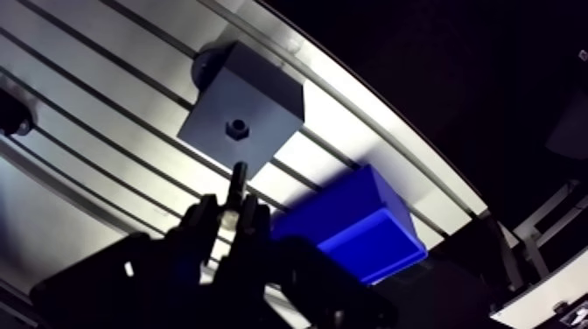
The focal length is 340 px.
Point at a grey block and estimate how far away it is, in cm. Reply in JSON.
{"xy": [248, 91], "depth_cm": 23.5}
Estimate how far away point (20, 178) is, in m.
0.37
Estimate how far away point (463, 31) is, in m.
1.07
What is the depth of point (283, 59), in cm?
29.5
